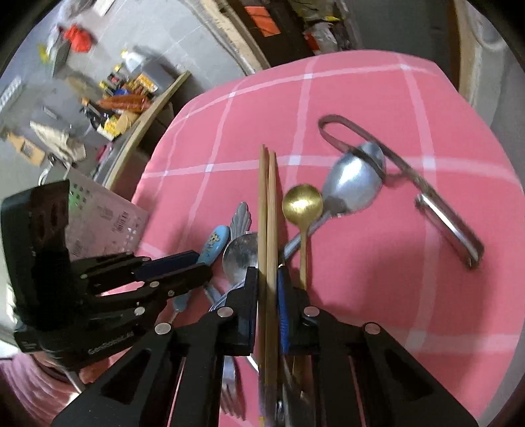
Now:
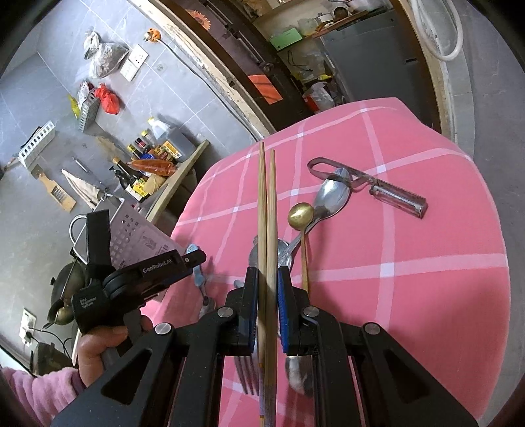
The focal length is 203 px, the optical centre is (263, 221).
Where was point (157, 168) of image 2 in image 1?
[130, 104]
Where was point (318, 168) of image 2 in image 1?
[333, 132]
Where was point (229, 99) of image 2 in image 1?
[218, 26]
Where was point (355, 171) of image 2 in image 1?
[391, 154]
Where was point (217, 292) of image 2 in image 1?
hidden
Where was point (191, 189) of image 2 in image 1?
[165, 125]
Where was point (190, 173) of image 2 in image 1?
[166, 108]
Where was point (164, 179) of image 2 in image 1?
[137, 116]
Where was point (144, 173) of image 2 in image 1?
[116, 111]
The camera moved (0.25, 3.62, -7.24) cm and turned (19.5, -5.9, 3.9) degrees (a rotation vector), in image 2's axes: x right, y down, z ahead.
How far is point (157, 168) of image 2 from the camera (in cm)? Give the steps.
Same point in image 1: (130, 104)
Lens distortion: too large to triangulate
Depth ~ 72.7 cm
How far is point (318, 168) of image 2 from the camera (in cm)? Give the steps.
Same point in image 1: (333, 132)
Lens distortion: too large to triangulate
Depth ~ 22.0 cm
